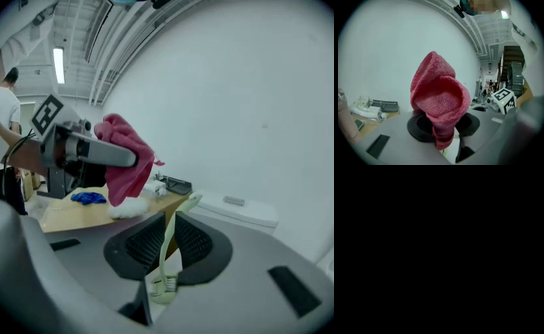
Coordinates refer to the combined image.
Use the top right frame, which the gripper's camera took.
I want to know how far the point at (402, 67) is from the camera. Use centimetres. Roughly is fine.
Roughly 41 cm from the viewpoint.
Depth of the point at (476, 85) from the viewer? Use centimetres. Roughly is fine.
Around 201 cm.
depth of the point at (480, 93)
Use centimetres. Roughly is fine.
Depth: 183 cm.
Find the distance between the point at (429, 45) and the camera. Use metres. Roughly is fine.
The camera is 0.56 m from the point at (429, 45).
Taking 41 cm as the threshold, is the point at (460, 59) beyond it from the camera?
yes
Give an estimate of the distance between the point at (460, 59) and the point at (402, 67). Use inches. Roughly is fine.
I'd say 44 in.
